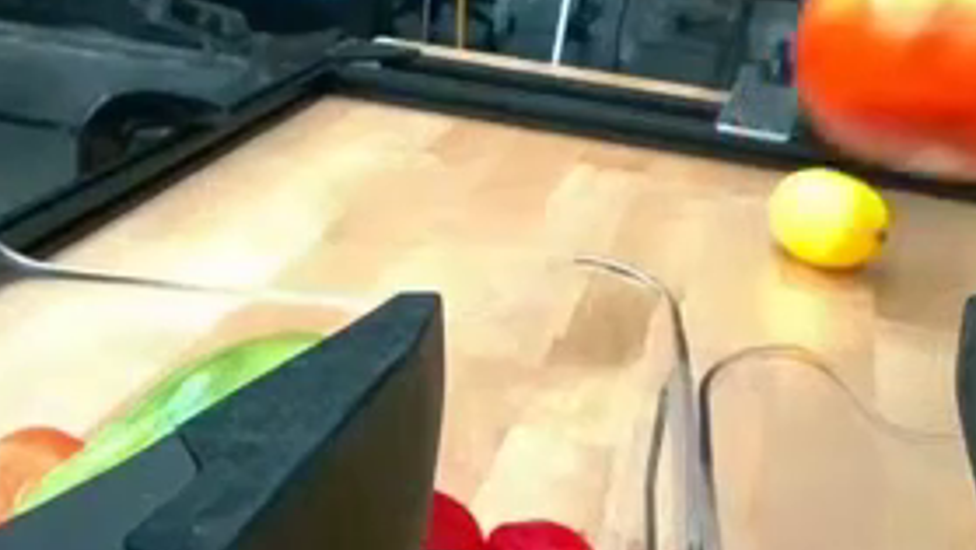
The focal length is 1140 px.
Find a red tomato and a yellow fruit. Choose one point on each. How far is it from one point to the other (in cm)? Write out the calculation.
Red tomato: pixel (29, 450), depth ~ 31.4 cm
Yellow fruit: pixel (830, 215), depth ~ 58.6 cm
Offset across the image ~ 28.0 cm
Depth offset = 58.6 - 31.4 = 27.2 cm
Distance = sqrt(offset across the image**2 + depth offset**2) = sqrt(28.0**2 + 27.2**2) = 39.0 cm
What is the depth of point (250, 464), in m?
0.069
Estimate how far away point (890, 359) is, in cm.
51.3
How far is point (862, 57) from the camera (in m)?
0.278
